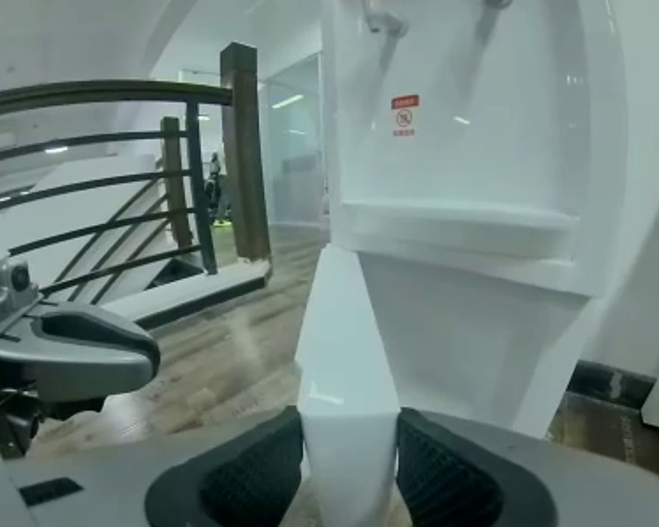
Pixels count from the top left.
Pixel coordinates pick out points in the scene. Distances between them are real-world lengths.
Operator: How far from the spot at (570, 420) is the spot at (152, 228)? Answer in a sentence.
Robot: As the crow flies, the spot at (152, 228) to the spot at (570, 420) is 2883 mm.
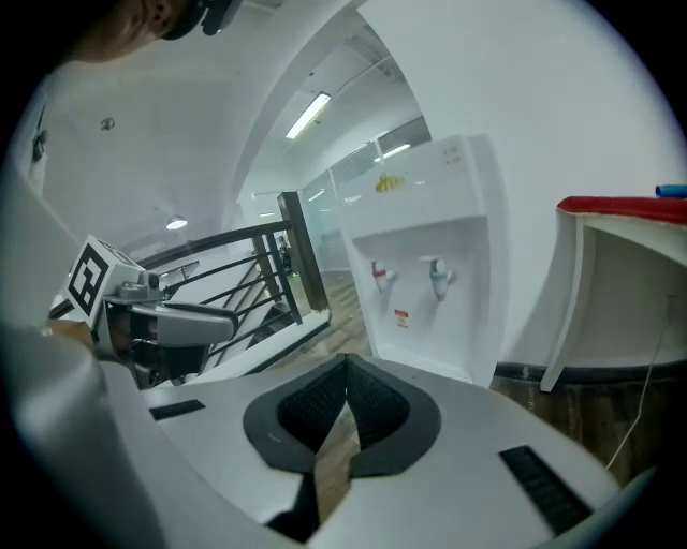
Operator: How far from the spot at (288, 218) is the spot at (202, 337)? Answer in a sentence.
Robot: As the crow flies, the spot at (202, 337) to the spot at (288, 218) is 1385 mm.
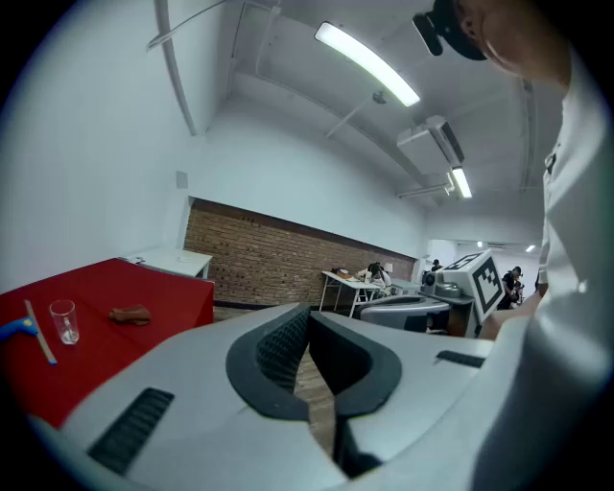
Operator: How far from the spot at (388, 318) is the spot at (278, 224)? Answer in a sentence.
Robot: As the crow flies, the spot at (278, 224) to the spot at (388, 318) is 2013 mm.
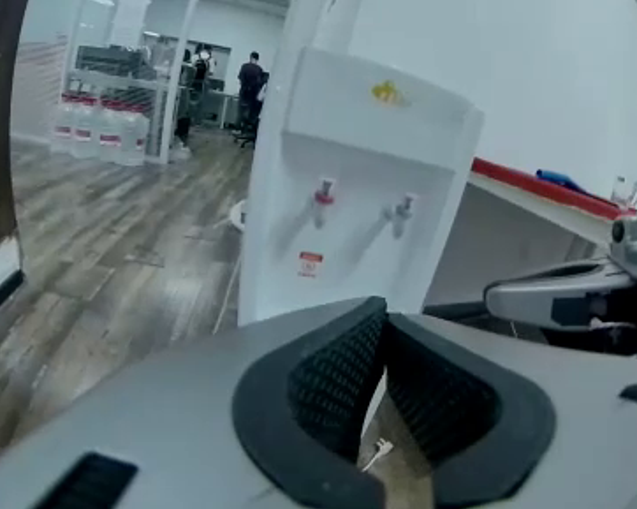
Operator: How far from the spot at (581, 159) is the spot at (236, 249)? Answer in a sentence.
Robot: As the crow flies, the spot at (236, 249) to the spot at (581, 159) is 1856 mm.
